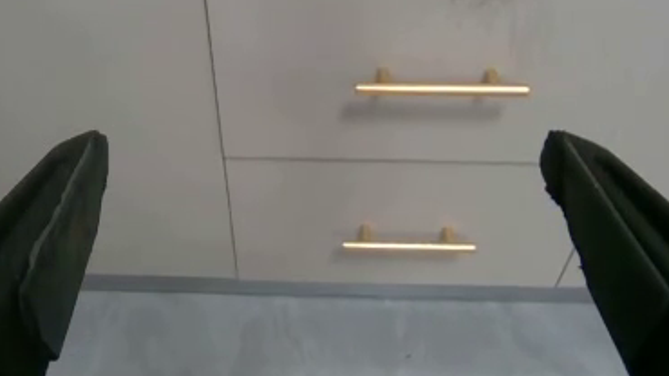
- Where in the image can you see any gold-handled drawers? Not visible? Then just say "none".
- column 469, row 17
- What is the depth separation between point column 156, row 143 and point column 301, row 284, the farther of the two in cm?
- About 20.8 cm
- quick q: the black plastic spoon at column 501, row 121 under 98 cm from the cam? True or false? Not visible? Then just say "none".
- none
